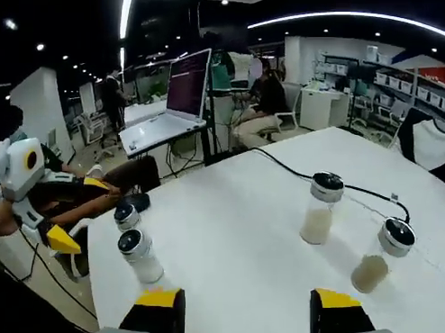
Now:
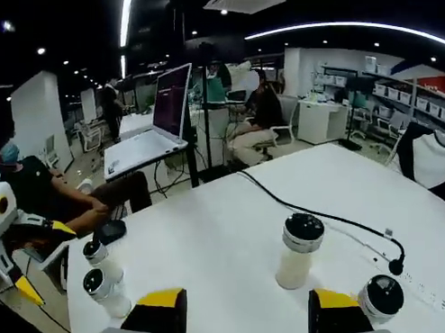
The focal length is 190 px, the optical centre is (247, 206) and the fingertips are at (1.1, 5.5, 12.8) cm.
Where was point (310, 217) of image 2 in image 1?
[331, 175]
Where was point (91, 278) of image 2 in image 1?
[128, 238]
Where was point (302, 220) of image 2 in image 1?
[326, 176]
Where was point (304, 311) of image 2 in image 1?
[327, 265]
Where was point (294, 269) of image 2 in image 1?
[317, 225]
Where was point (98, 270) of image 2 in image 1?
[135, 230]
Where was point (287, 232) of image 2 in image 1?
[315, 183]
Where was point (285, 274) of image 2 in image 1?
[309, 228]
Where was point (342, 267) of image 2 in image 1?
[355, 228]
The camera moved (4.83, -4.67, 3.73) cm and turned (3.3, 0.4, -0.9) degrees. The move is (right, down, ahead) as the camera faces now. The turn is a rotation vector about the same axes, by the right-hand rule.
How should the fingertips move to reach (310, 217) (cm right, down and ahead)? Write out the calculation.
Same point in image 1: (331, 175)
Lens distortion: too large to triangulate
Depth ≈ 25.0 cm
Right of the camera ≈ 8.7 cm
Down from the camera ≈ 1.6 cm
Offset = (right, down, depth) - fingertips = (8.7, 1.6, 25.0) - (1.1, 5.5, 12.8) = (7.6, -3.9, 12.2) cm
Would closing now pinch that exact spot? no
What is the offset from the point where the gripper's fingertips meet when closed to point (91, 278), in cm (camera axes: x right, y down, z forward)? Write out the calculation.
Same point in image 1: (128, 238)
Lens distortion: too large to triangulate
Depth ≈ 19.4 cm
Right of the camera ≈ -22.9 cm
Down from the camera ≈ 10.6 cm
Offset = (right, down, depth) - fingertips = (-22.9, 10.6, 19.4) - (1.1, 5.5, 12.8) = (-24.0, 5.1, 6.6) cm
Would closing now pinch that exact spot? no
